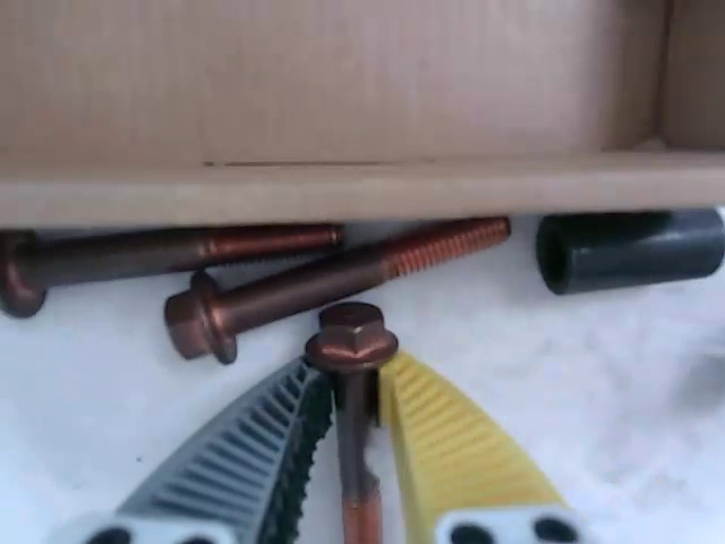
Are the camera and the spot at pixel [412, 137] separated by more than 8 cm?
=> yep
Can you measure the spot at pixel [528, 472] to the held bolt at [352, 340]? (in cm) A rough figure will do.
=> 4 cm
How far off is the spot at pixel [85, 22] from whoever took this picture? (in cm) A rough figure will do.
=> 9 cm
